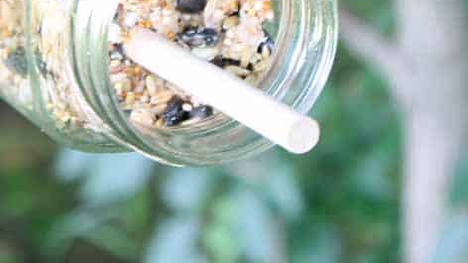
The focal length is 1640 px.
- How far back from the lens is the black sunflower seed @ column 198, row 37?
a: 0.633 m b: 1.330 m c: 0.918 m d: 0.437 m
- d: 0.437 m
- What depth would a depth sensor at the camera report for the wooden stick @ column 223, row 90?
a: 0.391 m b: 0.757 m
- a: 0.391 m
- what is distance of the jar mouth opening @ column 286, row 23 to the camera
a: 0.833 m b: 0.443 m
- b: 0.443 m
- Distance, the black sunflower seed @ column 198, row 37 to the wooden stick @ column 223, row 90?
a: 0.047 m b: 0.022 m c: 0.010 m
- a: 0.047 m
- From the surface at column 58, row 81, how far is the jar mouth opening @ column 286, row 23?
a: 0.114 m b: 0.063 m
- b: 0.063 m
